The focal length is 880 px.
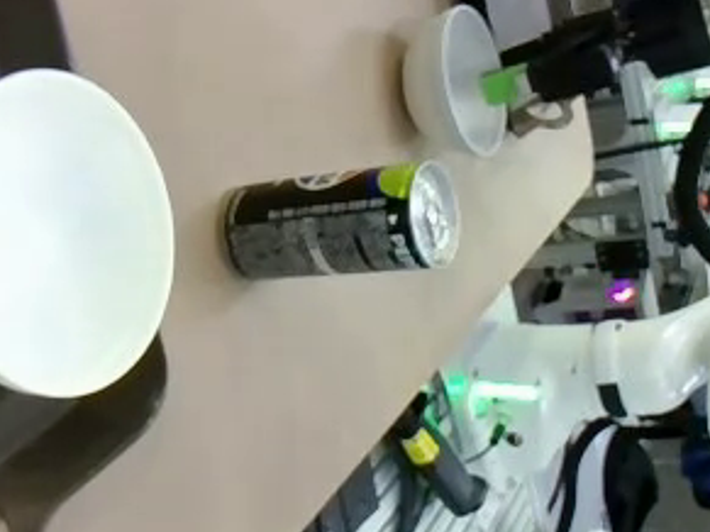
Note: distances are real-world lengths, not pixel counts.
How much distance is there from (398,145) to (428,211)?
0.235m

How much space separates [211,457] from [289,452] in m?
0.069

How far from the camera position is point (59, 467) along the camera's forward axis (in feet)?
1.159

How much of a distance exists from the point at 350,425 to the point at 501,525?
0.626m

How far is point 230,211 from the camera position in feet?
1.512

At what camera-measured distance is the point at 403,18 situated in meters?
0.656

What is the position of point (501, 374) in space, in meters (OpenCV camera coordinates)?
(0.167, 0.124, 0.995)

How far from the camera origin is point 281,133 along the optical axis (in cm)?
52.1

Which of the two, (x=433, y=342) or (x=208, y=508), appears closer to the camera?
(x=208, y=508)

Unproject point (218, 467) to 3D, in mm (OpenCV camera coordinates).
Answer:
(-74, 108, 464)

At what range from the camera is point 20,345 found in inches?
11.78

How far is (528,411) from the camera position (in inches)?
37.75

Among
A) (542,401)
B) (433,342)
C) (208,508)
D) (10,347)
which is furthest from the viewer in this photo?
(542,401)

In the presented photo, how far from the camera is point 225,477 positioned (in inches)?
18.46

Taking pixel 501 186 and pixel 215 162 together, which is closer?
pixel 215 162

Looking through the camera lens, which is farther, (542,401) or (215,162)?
(542,401)

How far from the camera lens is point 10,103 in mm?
294

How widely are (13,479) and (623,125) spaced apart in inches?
67.26

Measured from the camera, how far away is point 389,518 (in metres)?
0.850

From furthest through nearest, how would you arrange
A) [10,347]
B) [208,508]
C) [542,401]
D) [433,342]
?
[542,401] > [433,342] > [208,508] > [10,347]

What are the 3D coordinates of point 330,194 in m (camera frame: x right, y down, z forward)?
(-0.012, -0.035, 0.422)

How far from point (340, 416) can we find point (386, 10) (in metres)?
0.294

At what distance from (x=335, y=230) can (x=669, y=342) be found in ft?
2.025
